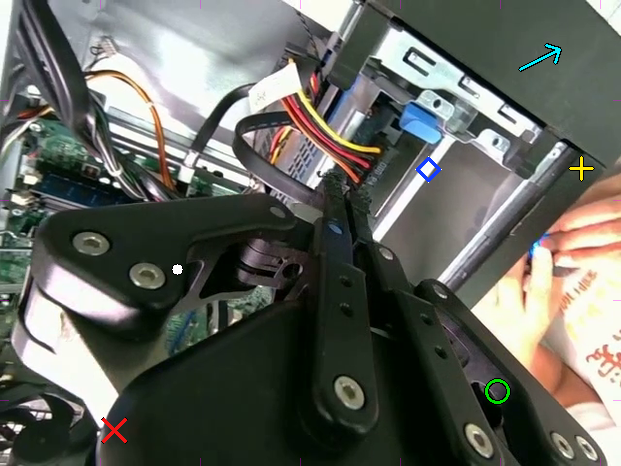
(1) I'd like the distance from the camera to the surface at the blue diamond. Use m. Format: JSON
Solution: {"answer_m": 0.171}
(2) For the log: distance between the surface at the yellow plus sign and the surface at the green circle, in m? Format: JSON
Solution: {"answer_m": 0.118}
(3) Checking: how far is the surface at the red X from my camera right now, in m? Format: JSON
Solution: {"answer_m": 0.052}
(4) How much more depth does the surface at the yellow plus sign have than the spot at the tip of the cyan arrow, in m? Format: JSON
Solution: {"answer_m": 0.030}
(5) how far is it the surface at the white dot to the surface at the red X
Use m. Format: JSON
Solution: {"answer_m": 0.031}
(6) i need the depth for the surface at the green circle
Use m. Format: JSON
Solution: {"answer_m": 0.093}
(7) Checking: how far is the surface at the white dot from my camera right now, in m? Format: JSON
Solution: {"answer_m": 0.076}
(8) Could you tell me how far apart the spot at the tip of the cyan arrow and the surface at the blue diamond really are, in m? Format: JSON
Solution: {"answer_m": 0.063}
